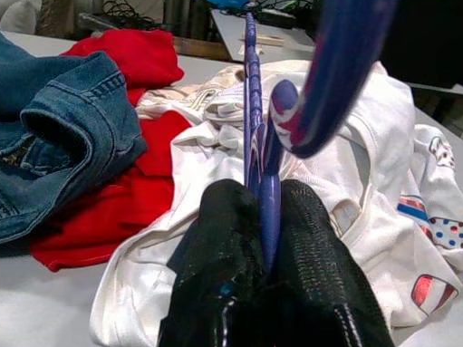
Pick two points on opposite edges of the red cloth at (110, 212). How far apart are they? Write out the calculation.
Actual size ≈ 12.4 cm
Edge pixels: (56, 271), (170, 148)
Apparent size = √((170 − 56)² + (271 − 148)²) = 168 px
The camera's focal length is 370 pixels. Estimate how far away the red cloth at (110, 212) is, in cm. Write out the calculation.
Distance from the camera = focal length × actual size / apparent size = 370 × 12.4 / 168 = 27.3 cm
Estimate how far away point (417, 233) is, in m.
0.28
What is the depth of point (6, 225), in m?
0.25
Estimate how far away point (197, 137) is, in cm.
31.2
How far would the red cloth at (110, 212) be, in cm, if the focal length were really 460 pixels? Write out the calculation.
Distance from the camera = focal length × actual size / apparent size = 460 × 12.4 / 168 = 34.0 cm
